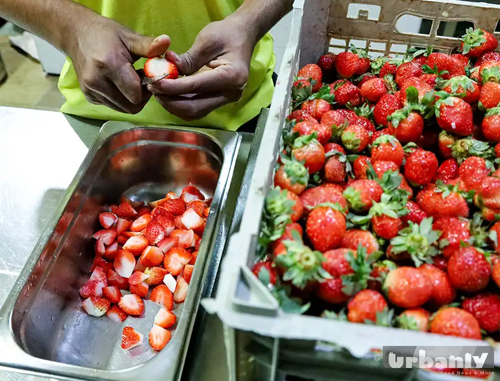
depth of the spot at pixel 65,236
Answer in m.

0.744 m

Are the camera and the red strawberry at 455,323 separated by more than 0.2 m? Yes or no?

yes

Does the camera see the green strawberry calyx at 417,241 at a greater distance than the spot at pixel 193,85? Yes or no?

no

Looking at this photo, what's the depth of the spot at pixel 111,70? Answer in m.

0.691 m

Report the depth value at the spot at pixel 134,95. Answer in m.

0.713 m

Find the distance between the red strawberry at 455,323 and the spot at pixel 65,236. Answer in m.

0.422 m

